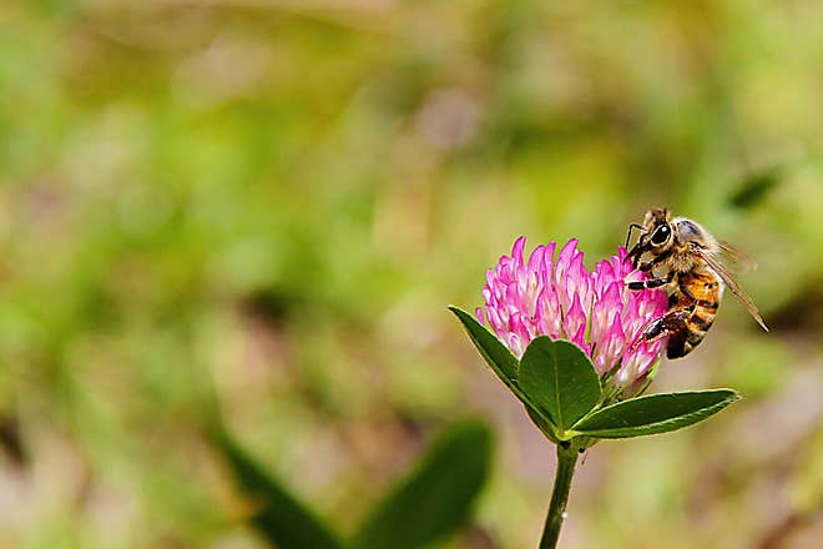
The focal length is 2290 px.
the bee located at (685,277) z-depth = 8.6 inches.
